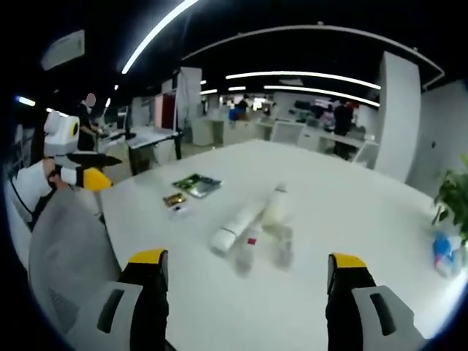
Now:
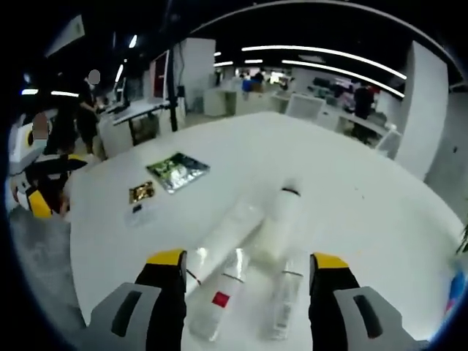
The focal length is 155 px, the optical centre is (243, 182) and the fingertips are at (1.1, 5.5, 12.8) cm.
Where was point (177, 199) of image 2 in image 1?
[204, 202]
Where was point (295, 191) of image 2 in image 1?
[284, 190]
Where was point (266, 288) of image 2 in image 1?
[273, 241]
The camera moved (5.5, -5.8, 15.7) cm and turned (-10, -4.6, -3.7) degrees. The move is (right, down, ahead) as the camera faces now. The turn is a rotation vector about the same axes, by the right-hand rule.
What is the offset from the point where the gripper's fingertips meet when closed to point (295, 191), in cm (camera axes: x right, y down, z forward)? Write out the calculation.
In image 1: (284, 190)
Lens distortion: small
Corrected for the turn = (284, 190) rotated by (10, 4.6, 3.7) degrees = (298, 166)
Shift in y = 166 − 191 = -25 px
Pixels from centre = 166 − 182 = -16 px
Depth = (focal length × move down − pixels from centre × move ahead) / shift = (155 × (-5.8) − (-16) × 15.7) / (-25) = (-899 − (-251.2)) / (-25) = -647.8 / (-25) = 25.9 cm
Right of the camera ≈ 9.0 cm
Down from the camera ≈ 1.7 cm
From the fingertips = (right, down, depth) − fingertips = (9.0, 1.7, 25.9) − (1.1, 5.5, 12.8) = (7.9, -3.8, 13.1) cm
Between the fingers? no
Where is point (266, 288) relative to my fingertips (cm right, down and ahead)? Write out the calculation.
In image 1: (273, 241)
Lens distortion: too large to triangulate
Estimated depth ≈ 16.2 cm
Right of the camera ≈ 3.0 cm
Down from the camera ≈ 13.5 cm
From the fingertips = (right, down, depth) − fingertips = (3.0, 13.5, 16.2) − (1.1, 5.5, 12.8) = (1.9, 8.0, 3.4) cm
Between the fingers? no
